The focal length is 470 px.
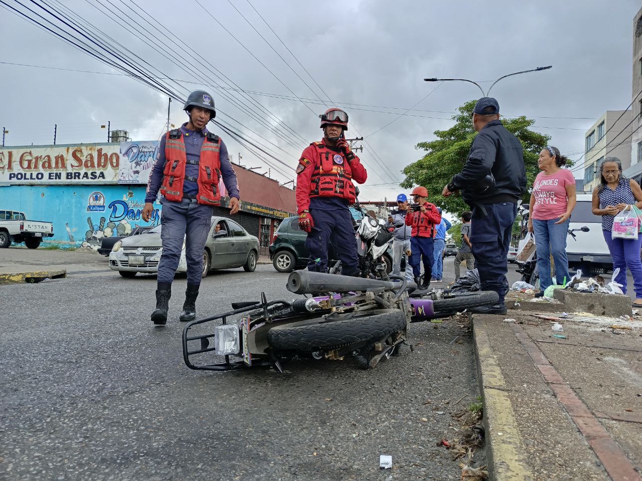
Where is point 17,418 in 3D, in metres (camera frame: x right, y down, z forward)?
(-1.30, 0.76, 1.99)

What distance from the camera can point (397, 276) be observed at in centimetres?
340

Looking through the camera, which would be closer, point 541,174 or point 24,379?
point 24,379

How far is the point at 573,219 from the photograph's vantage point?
37.1 ft

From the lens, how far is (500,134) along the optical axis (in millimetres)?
3934

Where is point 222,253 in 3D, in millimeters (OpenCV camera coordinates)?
(-2159, 293, 10250)

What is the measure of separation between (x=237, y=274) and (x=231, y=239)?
833 millimetres

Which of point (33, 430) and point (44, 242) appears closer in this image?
point (33, 430)

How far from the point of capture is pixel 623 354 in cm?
286

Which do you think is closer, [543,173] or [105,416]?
[105,416]

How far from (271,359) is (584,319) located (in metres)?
3.08

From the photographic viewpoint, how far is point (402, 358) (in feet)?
10.0

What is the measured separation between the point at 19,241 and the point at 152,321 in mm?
20245

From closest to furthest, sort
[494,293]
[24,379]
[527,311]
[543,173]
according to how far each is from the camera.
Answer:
1. [24,379]
2. [494,293]
3. [527,311]
4. [543,173]

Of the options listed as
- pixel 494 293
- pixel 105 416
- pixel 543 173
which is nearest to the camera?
pixel 105 416

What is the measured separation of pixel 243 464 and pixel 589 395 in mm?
1511

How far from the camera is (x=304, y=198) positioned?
400cm

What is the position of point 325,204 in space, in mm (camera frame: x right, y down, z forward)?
(41, -311, 3982)

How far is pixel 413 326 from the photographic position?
4254 millimetres

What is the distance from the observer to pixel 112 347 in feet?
10.5

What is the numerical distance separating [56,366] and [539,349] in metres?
2.88

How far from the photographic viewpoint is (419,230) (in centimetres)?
736

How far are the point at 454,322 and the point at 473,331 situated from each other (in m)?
1.01
